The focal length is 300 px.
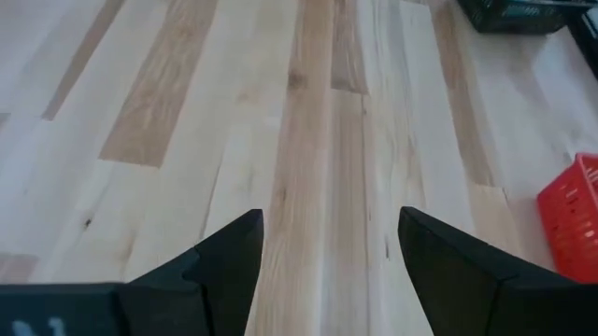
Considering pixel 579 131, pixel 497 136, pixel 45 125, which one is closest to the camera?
pixel 45 125

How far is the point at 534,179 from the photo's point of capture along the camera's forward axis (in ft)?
0.976

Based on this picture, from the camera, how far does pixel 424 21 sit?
394 millimetres

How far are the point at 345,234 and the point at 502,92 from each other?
270 millimetres

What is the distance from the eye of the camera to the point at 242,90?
28.4cm

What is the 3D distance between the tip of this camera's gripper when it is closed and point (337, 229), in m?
0.131

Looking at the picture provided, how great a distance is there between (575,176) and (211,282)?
0.303 meters

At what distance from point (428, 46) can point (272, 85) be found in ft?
0.685

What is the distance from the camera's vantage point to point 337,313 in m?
0.207

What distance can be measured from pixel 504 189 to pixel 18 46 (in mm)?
453

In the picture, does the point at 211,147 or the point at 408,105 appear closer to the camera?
the point at 211,147

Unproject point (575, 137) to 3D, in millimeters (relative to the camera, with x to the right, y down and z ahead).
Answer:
(305, -36, 338)

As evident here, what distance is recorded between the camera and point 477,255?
69 millimetres

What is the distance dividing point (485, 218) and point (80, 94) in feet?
1.181

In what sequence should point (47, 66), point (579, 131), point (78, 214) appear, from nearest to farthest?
1. point (78, 214)
2. point (47, 66)
3. point (579, 131)

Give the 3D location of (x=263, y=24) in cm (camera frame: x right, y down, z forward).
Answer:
(-4.3, -15.9, 33.3)

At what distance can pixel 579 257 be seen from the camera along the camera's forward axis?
0.766 ft

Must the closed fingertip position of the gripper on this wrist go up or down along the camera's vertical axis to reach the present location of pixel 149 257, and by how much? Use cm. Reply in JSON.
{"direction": "down", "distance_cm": 4.0}

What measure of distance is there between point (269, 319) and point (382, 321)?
0.078m

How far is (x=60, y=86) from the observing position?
251 millimetres

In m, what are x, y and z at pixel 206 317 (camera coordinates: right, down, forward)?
(-0.019, 0.030, 0.061)

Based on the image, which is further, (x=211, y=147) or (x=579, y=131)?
(x=579, y=131)

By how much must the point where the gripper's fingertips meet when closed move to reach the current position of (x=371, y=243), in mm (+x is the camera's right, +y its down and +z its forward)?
(43, 38, 126)

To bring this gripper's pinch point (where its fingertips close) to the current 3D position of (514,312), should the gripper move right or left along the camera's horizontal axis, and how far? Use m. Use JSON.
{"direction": "right", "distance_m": 0.028}

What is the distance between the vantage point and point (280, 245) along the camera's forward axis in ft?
0.729

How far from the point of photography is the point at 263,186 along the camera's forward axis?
242 millimetres
